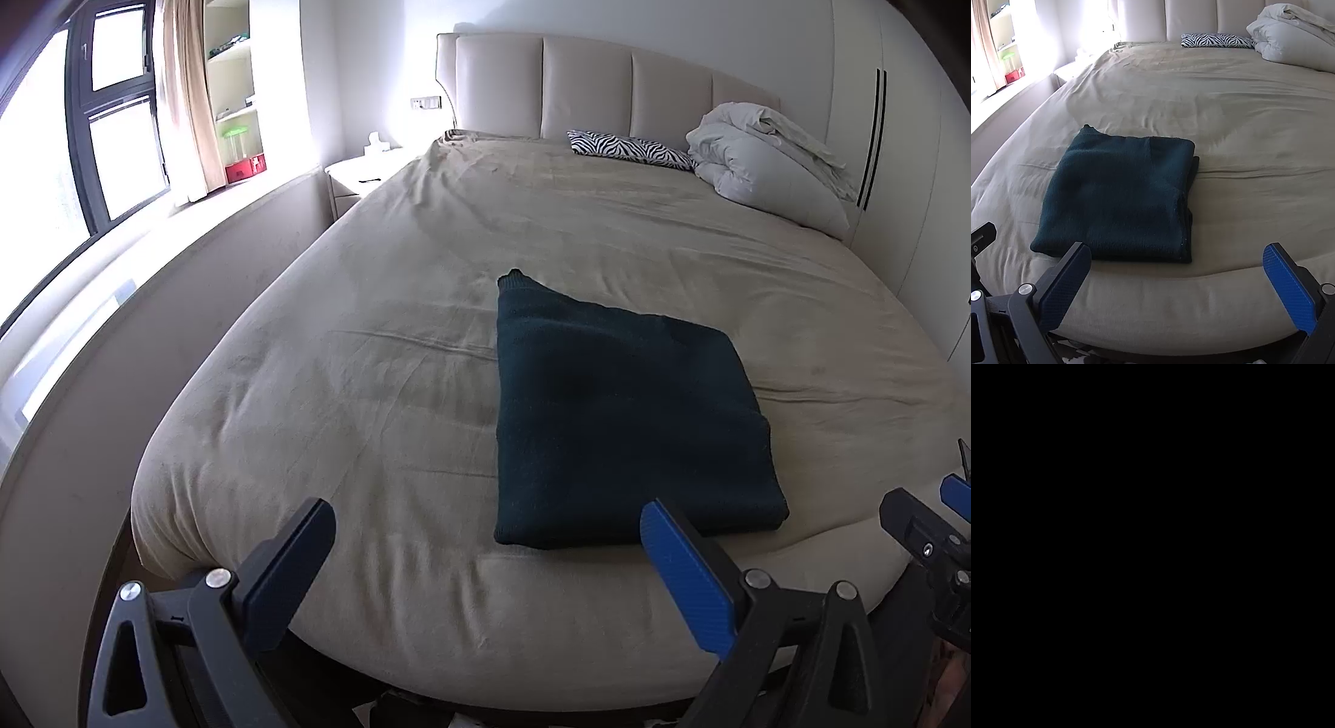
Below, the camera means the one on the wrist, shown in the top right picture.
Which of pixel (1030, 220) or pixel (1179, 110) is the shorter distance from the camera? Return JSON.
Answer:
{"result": "pixel (1030, 220)"}
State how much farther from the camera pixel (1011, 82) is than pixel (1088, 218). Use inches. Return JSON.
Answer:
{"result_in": 60.7}
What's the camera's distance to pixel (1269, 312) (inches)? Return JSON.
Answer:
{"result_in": 7.4}
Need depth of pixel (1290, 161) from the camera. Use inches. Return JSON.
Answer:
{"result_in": 14.5}
